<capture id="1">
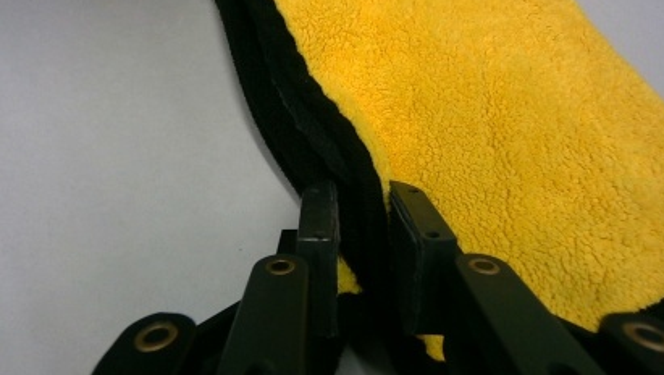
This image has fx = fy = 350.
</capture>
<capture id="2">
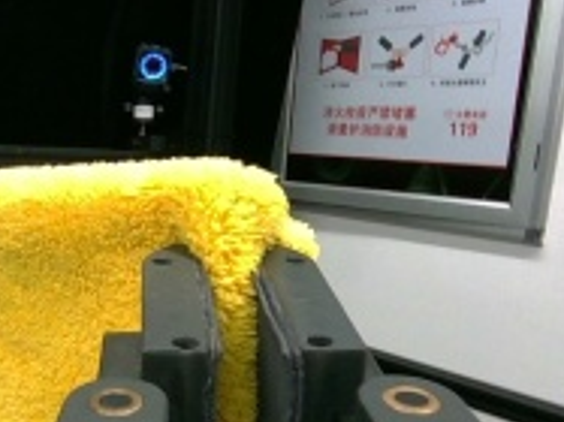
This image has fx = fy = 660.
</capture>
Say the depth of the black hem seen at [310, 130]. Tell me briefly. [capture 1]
About 101mm.

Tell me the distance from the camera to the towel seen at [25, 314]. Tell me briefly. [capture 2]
Roughly 127mm from the viewpoint.

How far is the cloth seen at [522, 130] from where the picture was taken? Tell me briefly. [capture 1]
Maybe 125mm.

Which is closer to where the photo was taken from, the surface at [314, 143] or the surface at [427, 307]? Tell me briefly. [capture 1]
The surface at [427, 307] is closer to the camera.

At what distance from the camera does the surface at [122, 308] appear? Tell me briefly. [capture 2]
Its depth is about 112mm.

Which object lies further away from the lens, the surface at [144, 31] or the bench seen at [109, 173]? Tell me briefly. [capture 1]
The surface at [144, 31].

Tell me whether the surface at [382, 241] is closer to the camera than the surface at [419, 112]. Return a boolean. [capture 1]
true

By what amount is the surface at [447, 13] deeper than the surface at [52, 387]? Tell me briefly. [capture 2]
Approximately 1261mm.

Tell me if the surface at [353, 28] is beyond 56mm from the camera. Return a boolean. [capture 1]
true

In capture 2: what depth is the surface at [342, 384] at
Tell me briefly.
The depth is 73mm.

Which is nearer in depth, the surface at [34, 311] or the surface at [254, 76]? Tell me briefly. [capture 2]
The surface at [34, 311] is the nearer one.

